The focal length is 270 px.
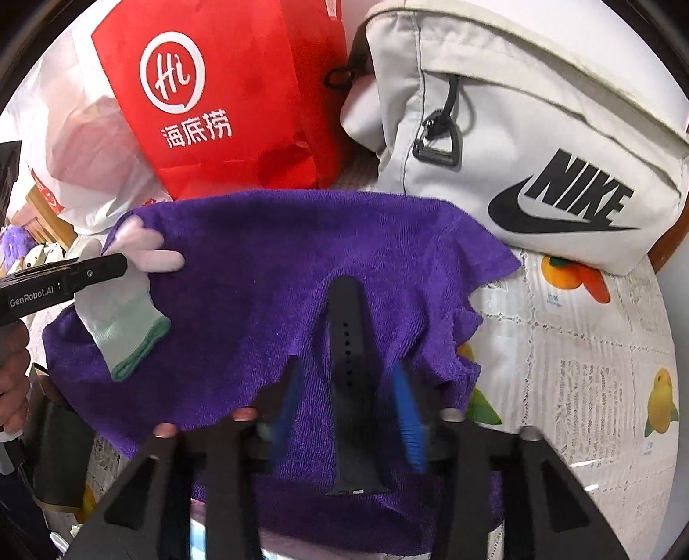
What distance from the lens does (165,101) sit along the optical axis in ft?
0.54

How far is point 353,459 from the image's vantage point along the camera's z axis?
111mm

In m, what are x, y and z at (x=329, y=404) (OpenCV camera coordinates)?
(-0.008, 0.067, 0.134)

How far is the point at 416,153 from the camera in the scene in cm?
16.4

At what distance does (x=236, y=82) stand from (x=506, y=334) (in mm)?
263

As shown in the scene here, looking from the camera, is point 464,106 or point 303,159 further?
point 303,159

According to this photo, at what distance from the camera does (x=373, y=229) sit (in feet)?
0.62

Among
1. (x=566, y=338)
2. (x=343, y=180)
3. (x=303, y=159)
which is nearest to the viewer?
(x=566, y=338)

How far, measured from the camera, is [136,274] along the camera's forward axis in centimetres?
19.0

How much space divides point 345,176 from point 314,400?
212 mm

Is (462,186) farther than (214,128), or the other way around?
(214,128)

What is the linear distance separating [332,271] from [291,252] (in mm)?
38

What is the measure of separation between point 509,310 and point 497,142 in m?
0.11

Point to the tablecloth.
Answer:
(584, 369)

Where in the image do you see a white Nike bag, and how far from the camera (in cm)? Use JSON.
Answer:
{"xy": [540, 141], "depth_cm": 11.7}

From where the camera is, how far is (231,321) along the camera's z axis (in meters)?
0.17

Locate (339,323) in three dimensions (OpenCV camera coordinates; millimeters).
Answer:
(-3, 26, 161)

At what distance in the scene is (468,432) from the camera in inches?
2.53

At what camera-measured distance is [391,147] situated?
0.19 meters

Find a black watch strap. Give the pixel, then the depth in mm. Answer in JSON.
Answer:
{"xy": [352, 373], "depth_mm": 140}
